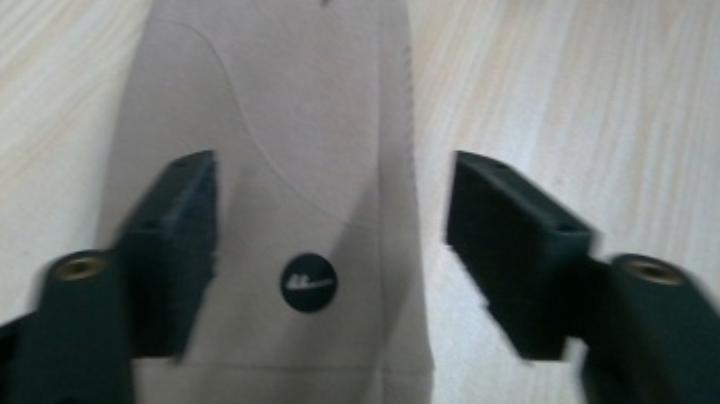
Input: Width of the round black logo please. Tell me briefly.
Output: About 0.7 in.
